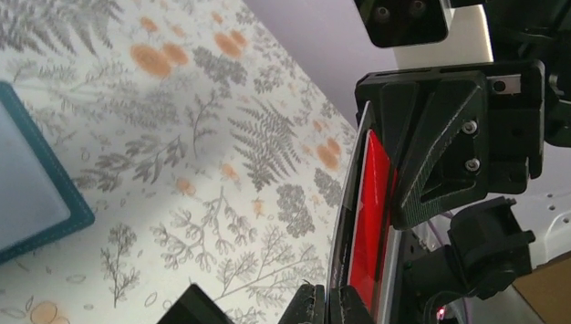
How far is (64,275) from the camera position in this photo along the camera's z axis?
0.757 ft

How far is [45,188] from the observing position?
0.21 metres

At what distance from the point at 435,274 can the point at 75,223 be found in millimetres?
366

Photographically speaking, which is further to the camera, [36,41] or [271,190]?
[271,190]

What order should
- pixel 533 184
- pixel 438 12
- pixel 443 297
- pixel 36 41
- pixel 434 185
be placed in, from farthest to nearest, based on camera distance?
1. pixel 533 184
2. pixel 443 297
3. pixel 36 41
4. pixel 434 185
5. pixel 438 12

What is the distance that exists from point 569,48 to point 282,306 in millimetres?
283

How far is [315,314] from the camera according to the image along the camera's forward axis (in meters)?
0.08

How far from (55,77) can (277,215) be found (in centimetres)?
21.7

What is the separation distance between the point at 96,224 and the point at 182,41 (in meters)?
0.26

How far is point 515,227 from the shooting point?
0.39 metres

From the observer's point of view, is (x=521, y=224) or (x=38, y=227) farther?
(x=521, y=224)

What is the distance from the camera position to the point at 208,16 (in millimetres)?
529

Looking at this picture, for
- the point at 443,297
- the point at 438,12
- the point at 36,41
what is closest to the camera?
the point at 438,12

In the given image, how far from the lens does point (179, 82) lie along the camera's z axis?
1.326 ft

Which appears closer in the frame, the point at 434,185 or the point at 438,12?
the point at 438,12

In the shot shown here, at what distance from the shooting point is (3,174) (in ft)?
0.69

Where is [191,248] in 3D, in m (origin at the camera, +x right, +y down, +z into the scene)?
(-0.069, 0.064, 0.299)

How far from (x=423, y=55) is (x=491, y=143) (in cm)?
6.1

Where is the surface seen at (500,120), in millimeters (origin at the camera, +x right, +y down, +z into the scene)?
(114, -22, 200)

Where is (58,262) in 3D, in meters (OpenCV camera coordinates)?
(-0.127, 0.057, 0.233)

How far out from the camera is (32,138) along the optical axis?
9.17 inches

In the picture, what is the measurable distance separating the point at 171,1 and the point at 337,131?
0.946 ft

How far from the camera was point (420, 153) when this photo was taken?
0.17 meters
